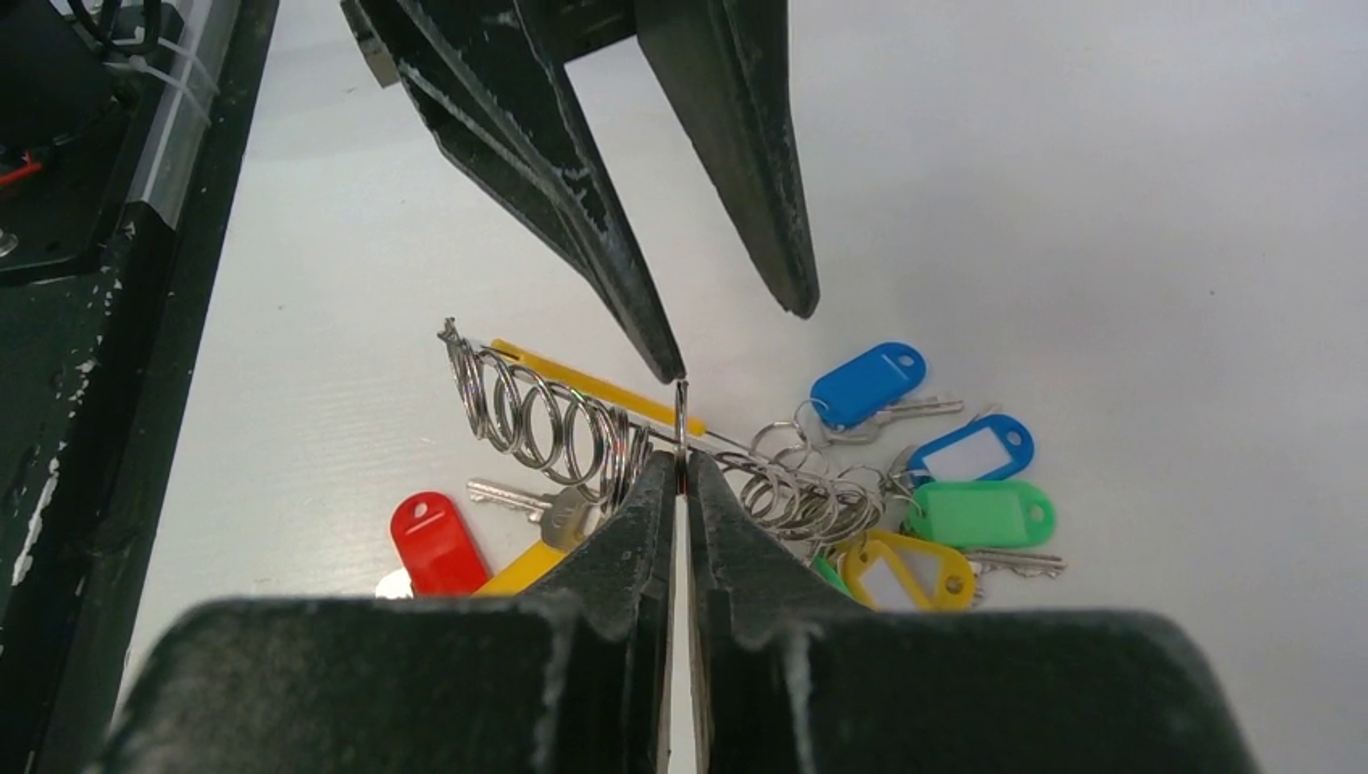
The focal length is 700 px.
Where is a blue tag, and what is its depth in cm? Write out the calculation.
Position in the image: (867, 386)
Endpoints: (855, 359), (882, 406)
Apparent size = √((882 - 855)² + (406 - 359)²) = 54 px
True size ≈ 2.0 cm
Distance = focal length × true size / apparent size = 700 × 2.0 / 54 = 25.9 cm
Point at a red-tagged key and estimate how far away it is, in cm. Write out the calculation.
Position in the image: (439, 555)
Endpoints: (403, 563), (466, 531)
Apparent size = √((466 - 403)² + (563 - 531)²) = 71 px
True size ≈ 2.3 cm
Distance = focal length × true size / apparent size = 700 × 2.3 / 71 = 22.7 cm
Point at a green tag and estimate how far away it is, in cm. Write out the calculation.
Position in the image: (984, 515)
Endpoints: (909, 514), (1054, 514)
Apparent size = 1054 - 909 = 145 px
True size ≈ 4.9 cm
Distance = focal length × true size / apparent size = 700 × 4.9 / 145 = 23.7 cm
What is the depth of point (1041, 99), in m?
0.343
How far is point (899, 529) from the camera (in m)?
0.234
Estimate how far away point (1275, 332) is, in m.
0.269
